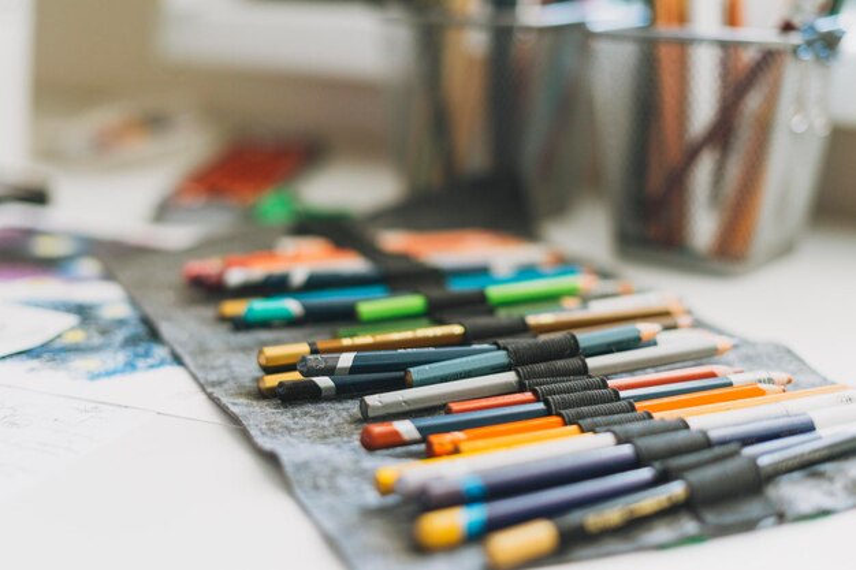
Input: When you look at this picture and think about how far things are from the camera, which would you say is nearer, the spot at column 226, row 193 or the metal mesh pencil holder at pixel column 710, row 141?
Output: metal mesh pencil holder at pixel column 710, row 141
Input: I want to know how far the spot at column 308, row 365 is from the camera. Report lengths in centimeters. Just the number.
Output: 51.1
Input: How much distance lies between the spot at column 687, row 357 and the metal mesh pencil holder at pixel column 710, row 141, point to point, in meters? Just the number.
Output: 0.143
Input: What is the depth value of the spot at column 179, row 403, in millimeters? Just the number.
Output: 515
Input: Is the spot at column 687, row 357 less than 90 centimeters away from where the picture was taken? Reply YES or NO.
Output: YES.
